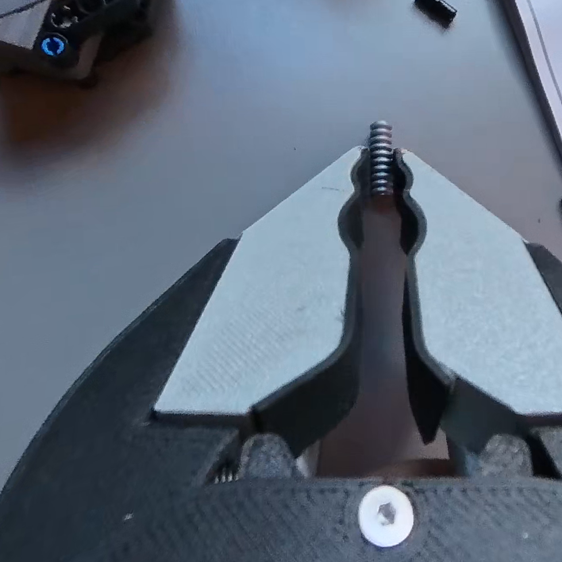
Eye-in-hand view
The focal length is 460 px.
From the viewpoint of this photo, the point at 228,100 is 152 millimeters away.
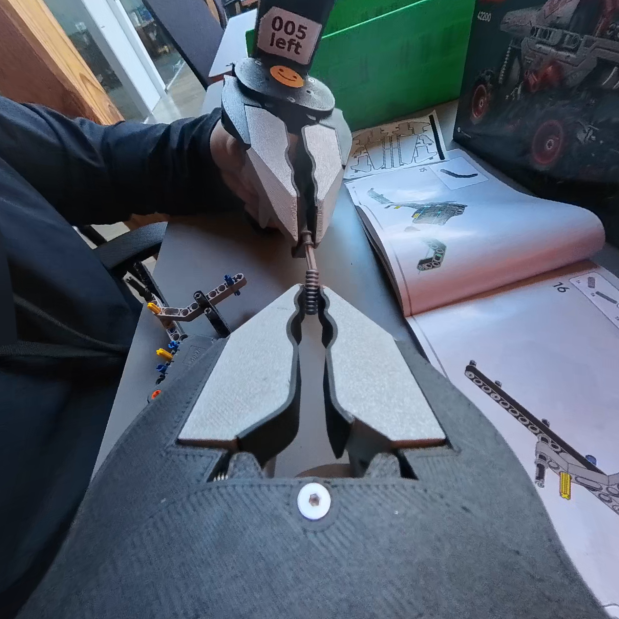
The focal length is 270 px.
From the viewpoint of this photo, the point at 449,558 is 42 millimeters away.
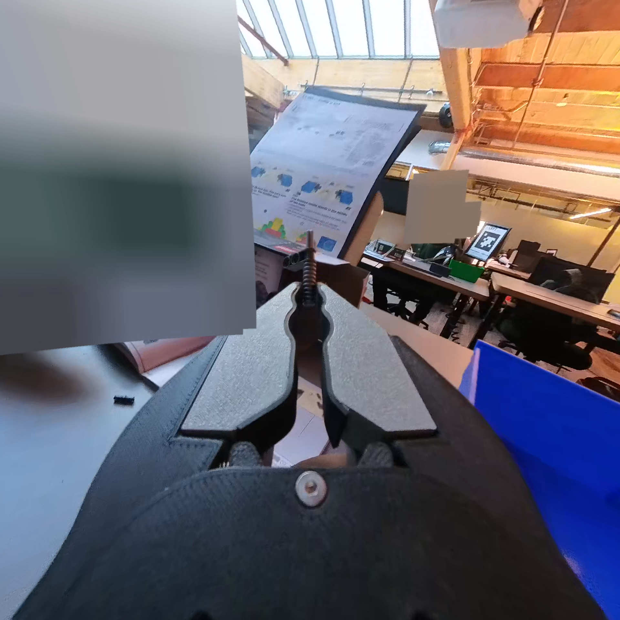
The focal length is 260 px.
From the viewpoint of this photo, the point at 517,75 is 3881 millimeters away.
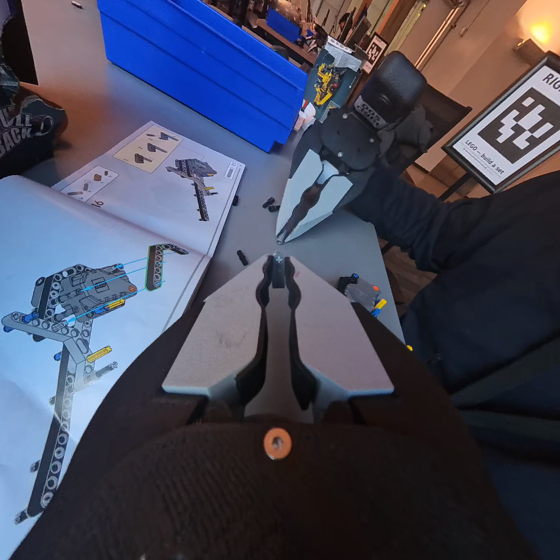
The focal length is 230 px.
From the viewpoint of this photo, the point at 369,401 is 62 millimeters away.
